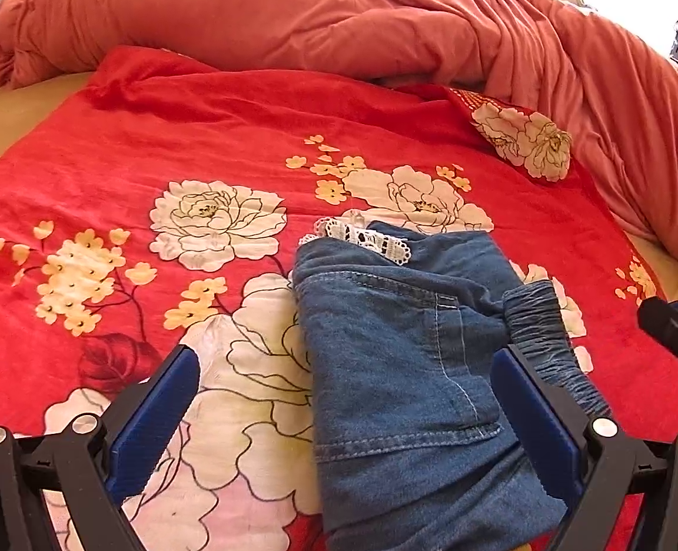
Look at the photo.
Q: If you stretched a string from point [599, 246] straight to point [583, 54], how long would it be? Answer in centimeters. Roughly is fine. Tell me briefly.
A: My estimate is 36 centimeters.
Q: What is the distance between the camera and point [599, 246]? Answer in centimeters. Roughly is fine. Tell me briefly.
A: It's roughly 37 centimeters from the lens.
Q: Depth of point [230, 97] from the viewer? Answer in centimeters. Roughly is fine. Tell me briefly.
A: About 40 centimeters from the camera.
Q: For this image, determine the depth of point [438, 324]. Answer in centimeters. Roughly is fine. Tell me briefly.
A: I'd estimate 19 centimeters.
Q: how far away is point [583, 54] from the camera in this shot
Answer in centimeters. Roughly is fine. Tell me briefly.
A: Looks like 43 centimeters.
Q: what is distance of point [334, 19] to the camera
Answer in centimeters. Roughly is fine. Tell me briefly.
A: Roughly 44 centimeters from the viewpoint.
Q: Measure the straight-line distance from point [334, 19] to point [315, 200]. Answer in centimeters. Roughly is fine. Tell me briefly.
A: About 33 centimeters, straight-line.
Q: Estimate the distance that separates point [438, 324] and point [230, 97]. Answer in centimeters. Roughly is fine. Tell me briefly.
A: About 38 centimeters.
